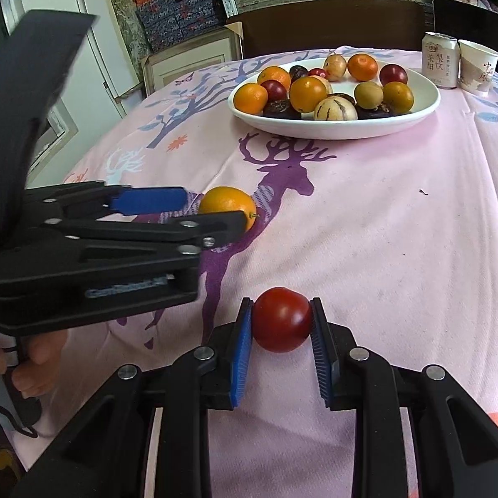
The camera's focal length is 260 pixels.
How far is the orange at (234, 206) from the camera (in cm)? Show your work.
True span ~ 4.0 cm
Endpoints: (203, 195), (257, 215)
Span in pixels = sqrt((257 - 203)**2 + (215 - 195)**2) = 58 px
Distance = focal length * true span / span in pixels = 260 * 4.0 / 58 = 17.9 cm
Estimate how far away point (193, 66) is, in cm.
103.5
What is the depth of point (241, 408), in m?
0.111
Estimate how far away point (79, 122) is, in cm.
89.3
